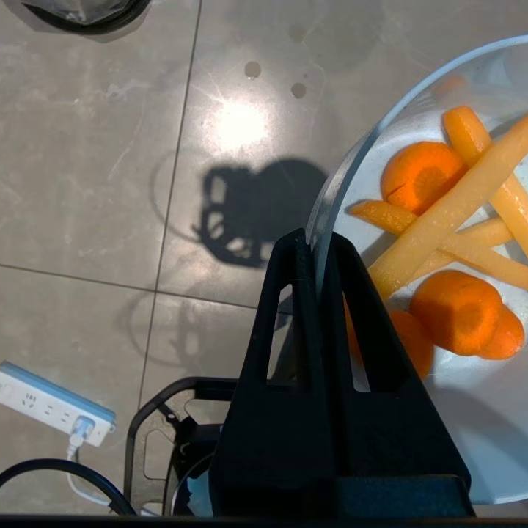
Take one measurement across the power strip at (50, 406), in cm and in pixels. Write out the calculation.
Real span ≈ 6.4 cm
Edge pixels: (44, 422), (60, 386)
Apparent span = √((60 − 44)² + (422 − 386)²) = 39 px
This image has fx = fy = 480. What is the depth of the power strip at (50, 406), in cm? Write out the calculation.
Distance = focal length × real span ÷ apparent span = 480 × 6.4 ÷ 39 = 78.8 cm
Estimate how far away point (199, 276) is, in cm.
78.9
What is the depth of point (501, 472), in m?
0.149
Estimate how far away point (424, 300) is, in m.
0.163
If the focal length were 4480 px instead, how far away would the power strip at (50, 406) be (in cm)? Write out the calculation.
Distance = focal length × real span ÷ apparent span = 4480 × 6.4 ÷ 39 = 735.2 cm
